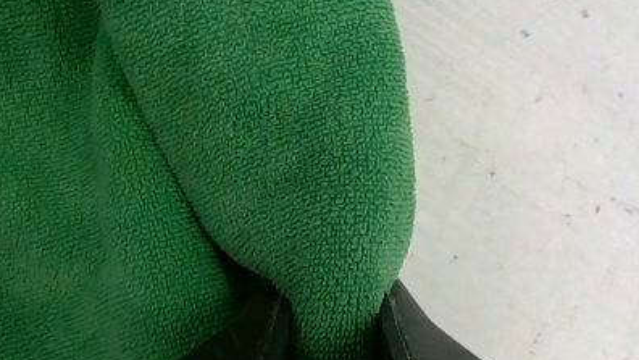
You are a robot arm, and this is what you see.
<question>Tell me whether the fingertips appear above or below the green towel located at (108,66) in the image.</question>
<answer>below</answer>
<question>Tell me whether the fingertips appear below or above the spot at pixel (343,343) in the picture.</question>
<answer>above</answer>
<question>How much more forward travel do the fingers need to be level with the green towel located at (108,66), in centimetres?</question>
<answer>approx. 4.0 cm</answer>
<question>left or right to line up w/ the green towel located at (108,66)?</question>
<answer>left</answer>
